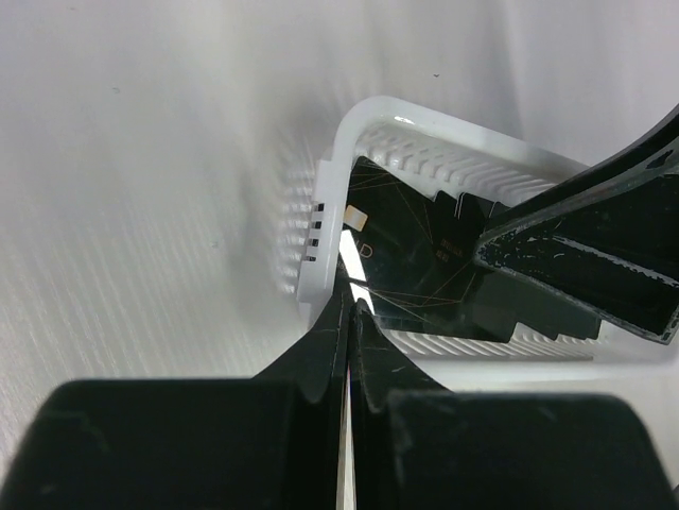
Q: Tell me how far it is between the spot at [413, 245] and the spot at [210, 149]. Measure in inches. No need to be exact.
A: 4
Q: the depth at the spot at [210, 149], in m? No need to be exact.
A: 0.16
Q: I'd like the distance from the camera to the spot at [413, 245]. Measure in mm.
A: 205
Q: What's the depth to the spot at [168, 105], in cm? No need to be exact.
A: 16
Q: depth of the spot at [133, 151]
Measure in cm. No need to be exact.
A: 15
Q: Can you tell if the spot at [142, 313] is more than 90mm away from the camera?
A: yes
